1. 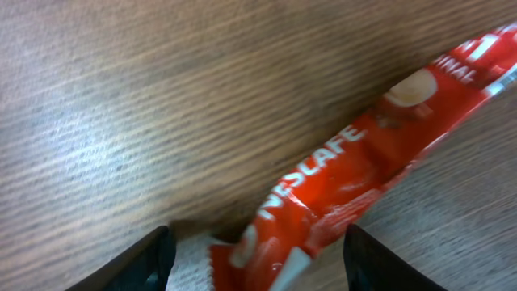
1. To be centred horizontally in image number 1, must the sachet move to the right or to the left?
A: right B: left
B
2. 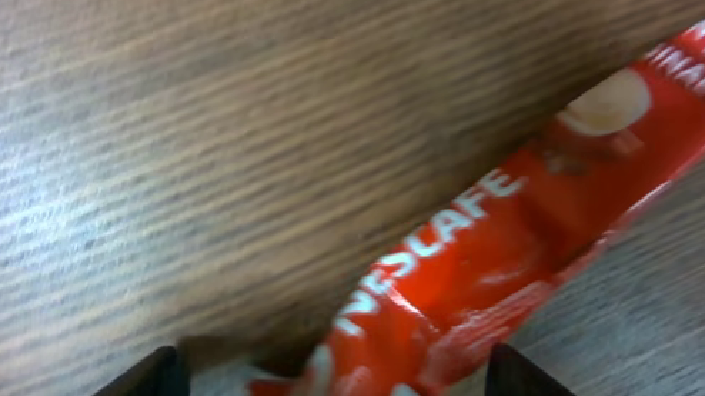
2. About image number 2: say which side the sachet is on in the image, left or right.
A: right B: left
A
